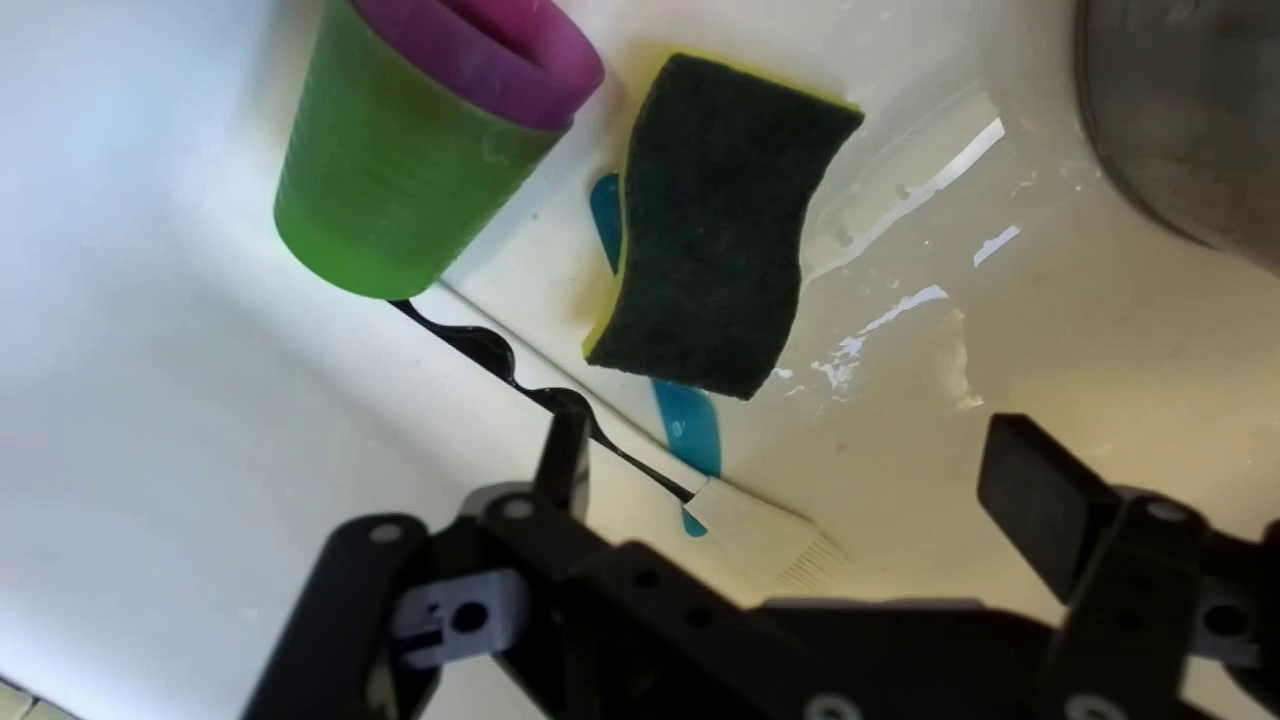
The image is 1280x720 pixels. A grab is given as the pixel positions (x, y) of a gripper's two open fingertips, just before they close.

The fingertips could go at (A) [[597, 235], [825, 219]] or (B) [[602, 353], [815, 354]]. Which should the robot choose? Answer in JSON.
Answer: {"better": "A", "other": "finger_hits_object"}

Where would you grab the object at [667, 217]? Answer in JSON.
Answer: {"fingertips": [[593, 208], [824, 259]]}

